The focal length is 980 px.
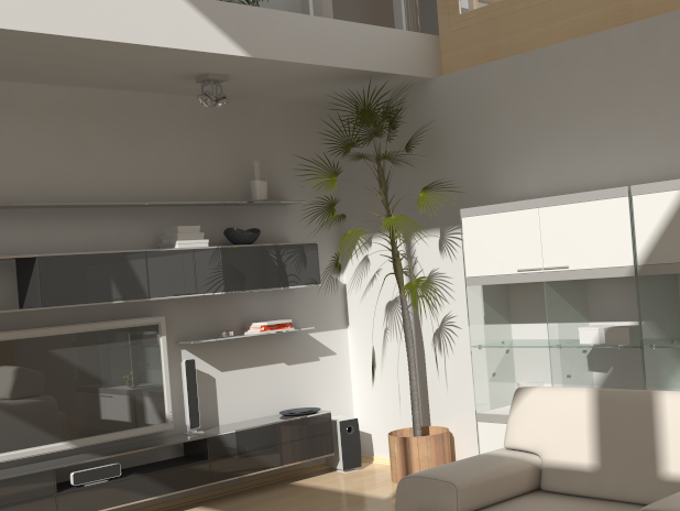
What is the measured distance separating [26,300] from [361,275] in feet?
8.21

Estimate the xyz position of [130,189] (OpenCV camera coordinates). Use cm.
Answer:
(-134, -42, 635)

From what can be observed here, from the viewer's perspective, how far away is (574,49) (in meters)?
5.75

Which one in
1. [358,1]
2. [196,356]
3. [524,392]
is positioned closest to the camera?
[524,392]

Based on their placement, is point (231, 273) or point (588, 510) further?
point (231, 273)

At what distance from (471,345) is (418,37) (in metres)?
2.13

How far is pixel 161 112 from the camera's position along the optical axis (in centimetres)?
653

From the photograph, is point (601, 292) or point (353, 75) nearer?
point (601, 292)

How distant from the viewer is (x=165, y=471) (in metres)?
6.04

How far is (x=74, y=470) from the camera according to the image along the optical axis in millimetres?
5979

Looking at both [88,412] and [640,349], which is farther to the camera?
[88,412]

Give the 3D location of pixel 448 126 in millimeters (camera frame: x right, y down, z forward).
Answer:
(732, -871, 6554)

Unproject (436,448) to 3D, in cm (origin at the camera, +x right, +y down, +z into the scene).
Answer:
(64, 127, 639)

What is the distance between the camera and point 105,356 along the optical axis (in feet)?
19.9

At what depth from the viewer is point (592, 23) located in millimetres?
5761

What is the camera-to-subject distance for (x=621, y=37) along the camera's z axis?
5.50 m

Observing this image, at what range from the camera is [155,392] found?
6263 millimetres

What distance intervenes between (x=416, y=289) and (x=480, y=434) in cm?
99

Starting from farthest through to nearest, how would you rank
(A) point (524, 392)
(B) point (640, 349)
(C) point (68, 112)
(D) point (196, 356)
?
(D) point (196, 356)
(C) point (68, 112)
(B) point (640, 349)
(A) point (524, 392)

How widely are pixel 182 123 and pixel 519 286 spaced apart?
8.19 feet

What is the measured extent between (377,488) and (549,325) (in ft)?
5.60

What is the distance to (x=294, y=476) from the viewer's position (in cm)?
699

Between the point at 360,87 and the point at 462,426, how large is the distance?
244 cm
